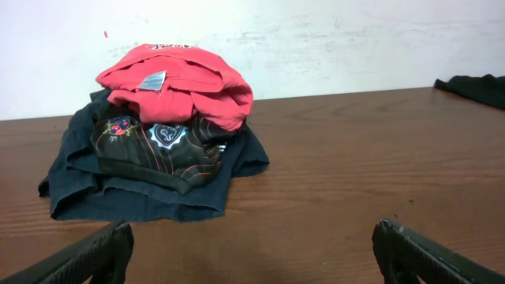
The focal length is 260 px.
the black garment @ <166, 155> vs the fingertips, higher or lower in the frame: higher
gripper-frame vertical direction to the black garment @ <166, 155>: down
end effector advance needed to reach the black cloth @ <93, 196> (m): 0.19
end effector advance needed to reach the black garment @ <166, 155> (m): 0.20
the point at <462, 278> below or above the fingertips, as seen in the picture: below
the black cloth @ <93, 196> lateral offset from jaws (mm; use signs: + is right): -203
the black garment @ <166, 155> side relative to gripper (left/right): left
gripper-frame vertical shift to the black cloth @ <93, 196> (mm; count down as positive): 130
